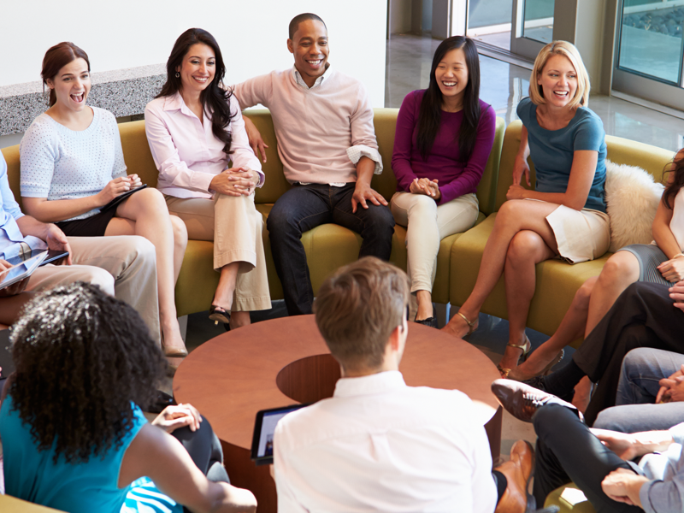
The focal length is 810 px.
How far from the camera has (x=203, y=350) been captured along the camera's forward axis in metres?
2.67

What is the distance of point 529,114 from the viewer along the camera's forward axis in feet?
11.4

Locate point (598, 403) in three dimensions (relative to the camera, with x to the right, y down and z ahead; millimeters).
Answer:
(858, 494, 2703)

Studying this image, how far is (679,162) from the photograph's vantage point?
308 cm

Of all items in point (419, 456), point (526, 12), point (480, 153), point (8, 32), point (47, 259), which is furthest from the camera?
point (526, 12)

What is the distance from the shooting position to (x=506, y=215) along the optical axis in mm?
3276

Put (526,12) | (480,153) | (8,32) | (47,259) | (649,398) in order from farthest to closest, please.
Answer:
(526,12) → (8,32) → (480,153) → (47,259) → (649,398)

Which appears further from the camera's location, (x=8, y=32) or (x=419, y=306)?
(x=8, y=32)

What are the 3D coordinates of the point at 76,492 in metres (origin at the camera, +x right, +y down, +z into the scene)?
(-0.53, 0.47, 1.61)

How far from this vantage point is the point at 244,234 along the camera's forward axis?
342 cm

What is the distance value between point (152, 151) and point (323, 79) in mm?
867

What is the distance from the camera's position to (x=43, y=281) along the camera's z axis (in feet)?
9.63

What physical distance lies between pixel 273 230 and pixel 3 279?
1172 mm

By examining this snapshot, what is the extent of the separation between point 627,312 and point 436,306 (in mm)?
1355

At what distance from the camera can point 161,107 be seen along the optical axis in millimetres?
3612

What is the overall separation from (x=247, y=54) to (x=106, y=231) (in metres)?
2.67

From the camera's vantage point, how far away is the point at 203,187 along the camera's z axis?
3.56 meters

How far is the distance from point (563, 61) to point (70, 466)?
253 centimetres

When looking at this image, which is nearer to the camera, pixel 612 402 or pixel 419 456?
pixel 419 456

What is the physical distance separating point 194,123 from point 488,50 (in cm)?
636

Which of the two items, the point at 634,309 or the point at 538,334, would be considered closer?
the point at 634,309

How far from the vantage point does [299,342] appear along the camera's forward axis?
2699 mm

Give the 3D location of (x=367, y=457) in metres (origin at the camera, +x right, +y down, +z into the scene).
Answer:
(0.04, 0.34, 1.37)
